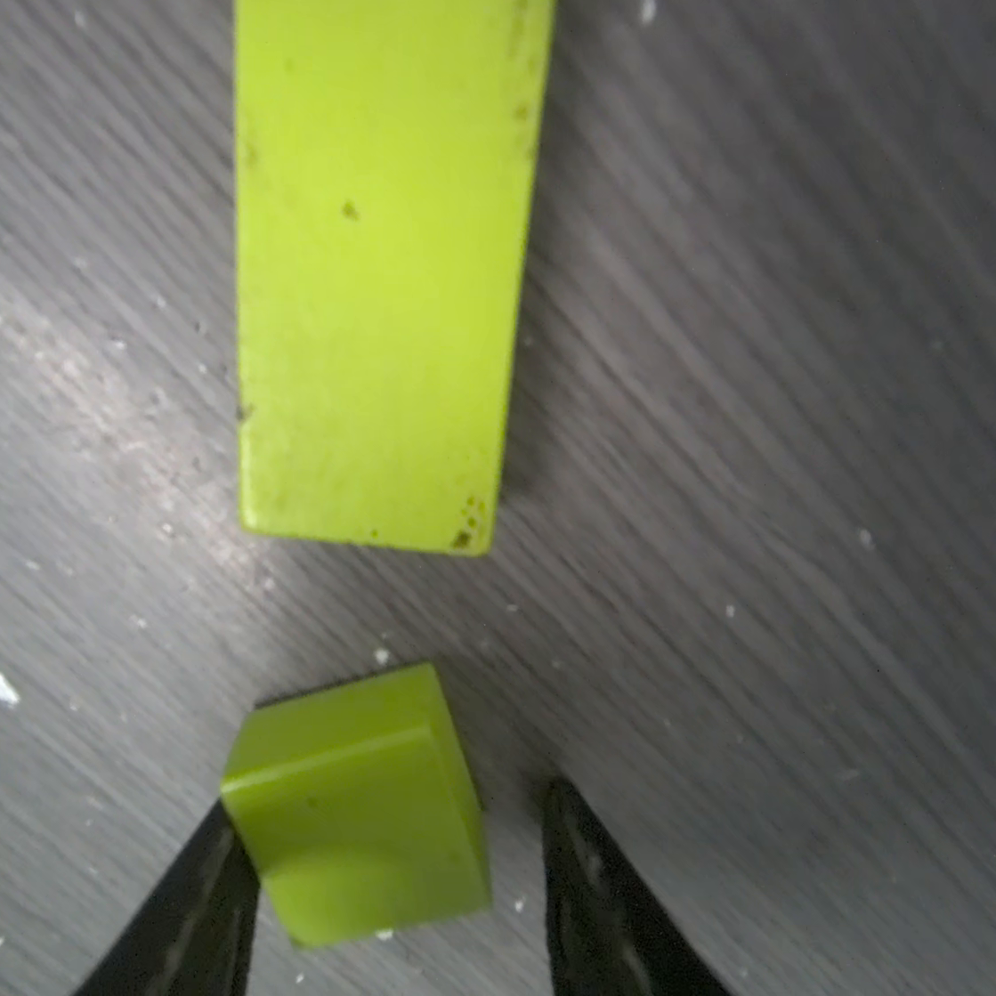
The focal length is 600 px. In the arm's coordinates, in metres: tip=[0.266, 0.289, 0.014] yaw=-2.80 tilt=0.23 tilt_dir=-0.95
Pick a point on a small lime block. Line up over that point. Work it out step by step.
Small lime block: pixel (359, 814)
Going straight down, the gripper lands at: (418, 806)
Error right in the picture ≈ -0.006 m
Error up in the picture ≈ 0.012 m
Picture right, in the arm's axes = (cos(yaw), sin(yaw)) = (cos(-2.80), sin(-2.80)) = (-0.942, -0.335)
Picture up, in the arm's axes = (-sin(yaw), cos(yaw)) = (0.335, -0.942)
Move = error right * picture right + error up * picture up = -0.006 * (-0.942, -0.335) + 0.012 * (0.335, -0.942) = (0.010, -0.009) m
New position = tip + move = (0.266, 0.289) + (0.010, -0.009) = (0.276, 0.280) m
Length of the move = sqrt(0.010^2 + (-0.009)^2) = 0.013 m
Lined up to begin with (within 0.02 m)? 0.013 < 0.02, so yes
